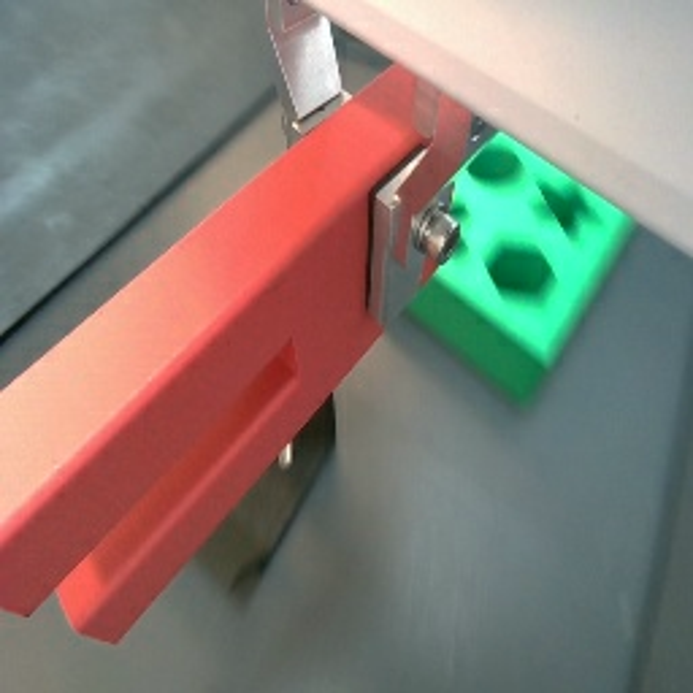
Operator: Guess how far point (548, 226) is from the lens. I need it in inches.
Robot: 13
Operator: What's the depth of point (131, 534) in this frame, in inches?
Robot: 5
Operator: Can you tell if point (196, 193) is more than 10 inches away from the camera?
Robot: Yes.
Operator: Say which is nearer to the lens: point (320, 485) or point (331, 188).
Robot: point (331, 188)
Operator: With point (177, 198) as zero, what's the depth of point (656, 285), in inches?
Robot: -3
